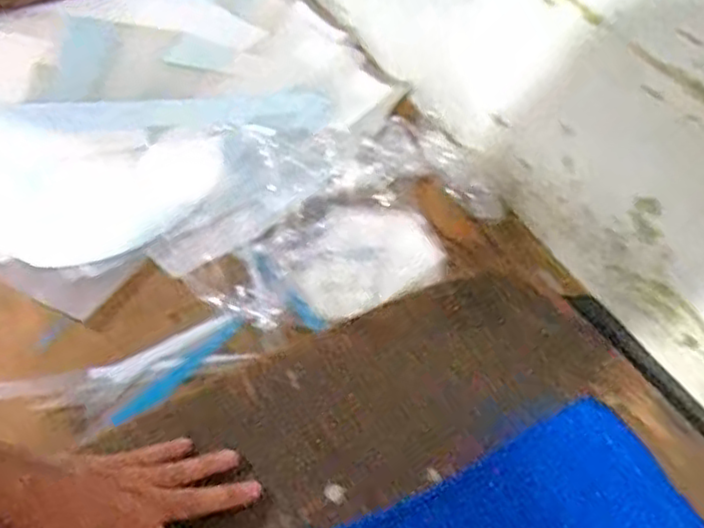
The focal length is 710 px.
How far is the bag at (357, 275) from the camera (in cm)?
77.1
